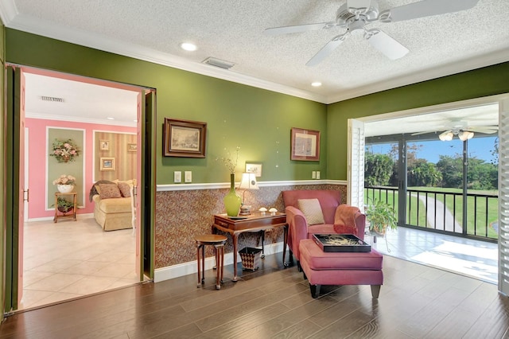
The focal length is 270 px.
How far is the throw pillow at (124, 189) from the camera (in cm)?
619.9
